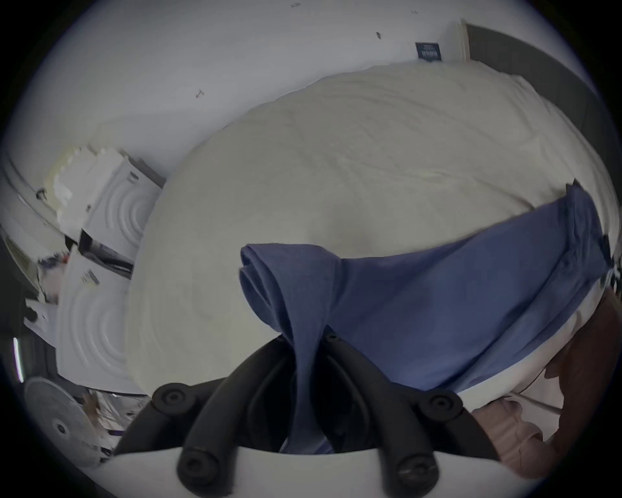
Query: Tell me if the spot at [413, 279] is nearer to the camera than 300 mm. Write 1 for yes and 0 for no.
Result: 1
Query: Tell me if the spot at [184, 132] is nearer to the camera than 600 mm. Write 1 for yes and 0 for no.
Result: 0
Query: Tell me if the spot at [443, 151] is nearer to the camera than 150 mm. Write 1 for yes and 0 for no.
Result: 0
